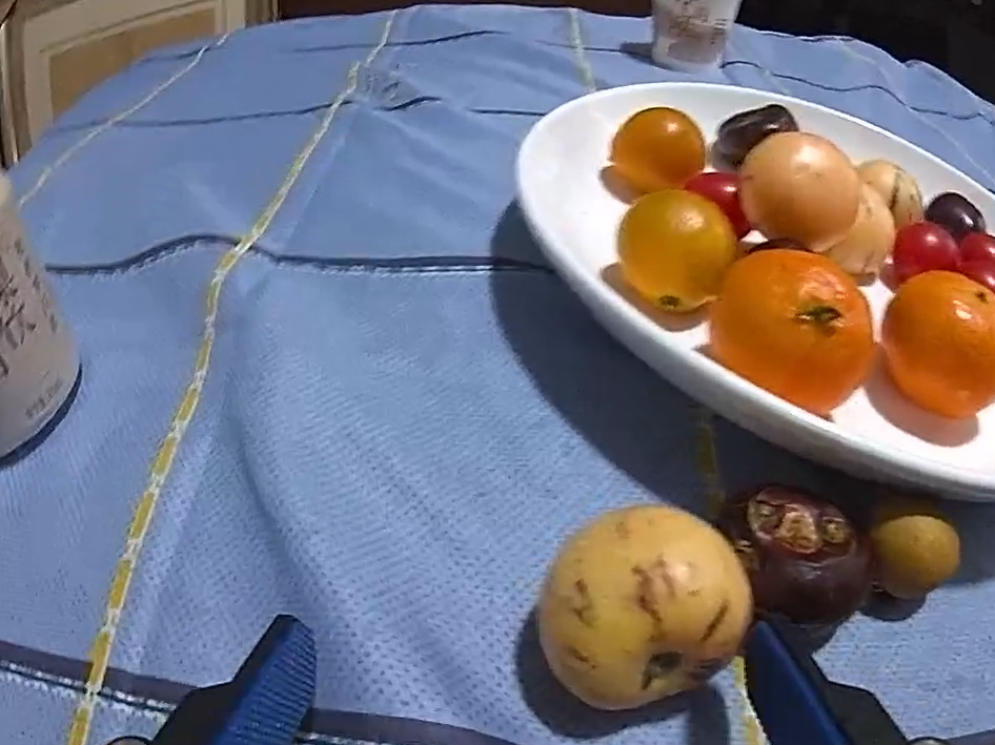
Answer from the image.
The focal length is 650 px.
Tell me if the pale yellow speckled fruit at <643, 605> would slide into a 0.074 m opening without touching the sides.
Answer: Yes.
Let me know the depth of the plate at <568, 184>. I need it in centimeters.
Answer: 22.1
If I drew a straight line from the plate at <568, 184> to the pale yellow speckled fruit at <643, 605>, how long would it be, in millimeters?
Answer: 169
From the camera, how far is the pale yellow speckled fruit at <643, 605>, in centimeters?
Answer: 10.8
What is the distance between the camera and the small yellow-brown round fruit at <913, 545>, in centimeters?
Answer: 13.4
